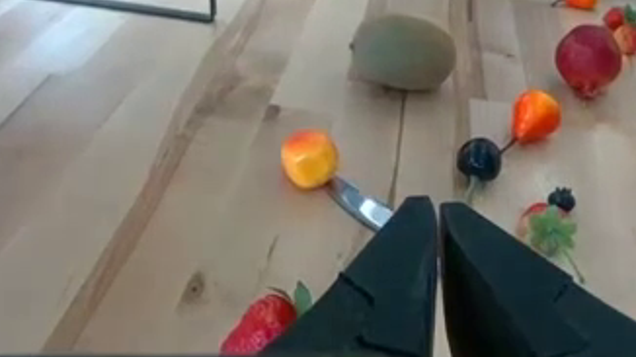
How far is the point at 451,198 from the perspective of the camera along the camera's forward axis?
13.73 inches

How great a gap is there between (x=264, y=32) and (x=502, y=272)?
17.15 inches

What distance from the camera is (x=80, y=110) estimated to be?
0.395m

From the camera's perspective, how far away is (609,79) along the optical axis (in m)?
0.428

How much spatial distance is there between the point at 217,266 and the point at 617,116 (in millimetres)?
296

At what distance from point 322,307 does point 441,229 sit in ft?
0.102

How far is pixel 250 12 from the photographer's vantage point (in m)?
0.516

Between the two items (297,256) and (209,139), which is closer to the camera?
(297,256)

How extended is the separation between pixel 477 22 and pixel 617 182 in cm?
22.1

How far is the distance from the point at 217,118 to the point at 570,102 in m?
0.246

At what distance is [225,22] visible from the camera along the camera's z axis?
0.500m

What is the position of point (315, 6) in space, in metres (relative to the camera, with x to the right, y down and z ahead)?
(-0.002, -0.147, 0.532)

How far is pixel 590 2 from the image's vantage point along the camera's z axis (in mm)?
568

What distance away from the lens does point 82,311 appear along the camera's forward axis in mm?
282

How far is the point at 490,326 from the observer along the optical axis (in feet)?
0.247

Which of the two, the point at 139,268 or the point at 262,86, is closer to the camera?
the point at 139,268

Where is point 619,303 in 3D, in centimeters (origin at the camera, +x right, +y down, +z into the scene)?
(14.4, 6.0, 29.5)

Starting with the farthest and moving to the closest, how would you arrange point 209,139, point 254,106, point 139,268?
point 254,106 → point 209,139 → point 139,268

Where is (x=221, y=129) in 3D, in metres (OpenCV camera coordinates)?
(-0.057, -0.030, 0.387)

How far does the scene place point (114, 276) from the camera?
29.8 cm

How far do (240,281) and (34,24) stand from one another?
0.971 ft

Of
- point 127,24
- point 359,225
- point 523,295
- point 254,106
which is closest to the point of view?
point 523,295
